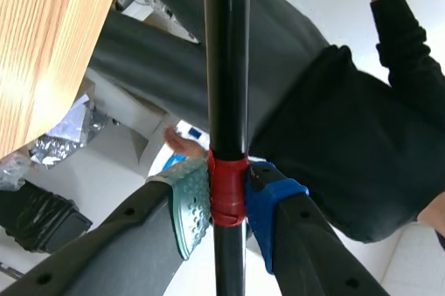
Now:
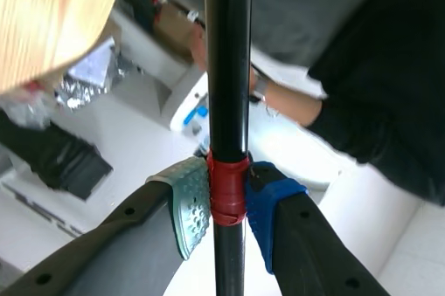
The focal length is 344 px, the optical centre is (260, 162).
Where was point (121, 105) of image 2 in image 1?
[98, 158]
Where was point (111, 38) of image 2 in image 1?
[85, 95]
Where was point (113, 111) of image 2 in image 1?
[90, 165]
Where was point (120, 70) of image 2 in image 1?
[95, 124]
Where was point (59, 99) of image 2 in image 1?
[33, 157]
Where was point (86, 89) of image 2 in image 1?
[61, 146]
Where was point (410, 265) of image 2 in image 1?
[401, 292]
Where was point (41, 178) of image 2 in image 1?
[17, 241]
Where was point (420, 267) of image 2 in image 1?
[411, 294]
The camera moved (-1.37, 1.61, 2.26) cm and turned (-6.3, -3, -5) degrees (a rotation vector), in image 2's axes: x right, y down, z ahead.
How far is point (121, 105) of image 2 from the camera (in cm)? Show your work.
In image 1: (98, 158)
Lens distortion: small
With the camera's turn undone = (98, 158) rotated by (6.3, 3, 5) degrees = (121, 107)
Disparity in y = 107 − 105 = 2 px, too small to triangulate
Depth by eye ≈ 210.7 cm
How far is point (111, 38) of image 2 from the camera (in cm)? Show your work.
In image 1: (85, 95)
Lens distortion: small
With the camera's turn undone = (85, 95) rotated by (6.3, 3, 5) degrees = (110, 42)
Disparity in y = 42 − 38 = 4 px, too small to triangulate
Depth by eye ≈ 167.0 cm
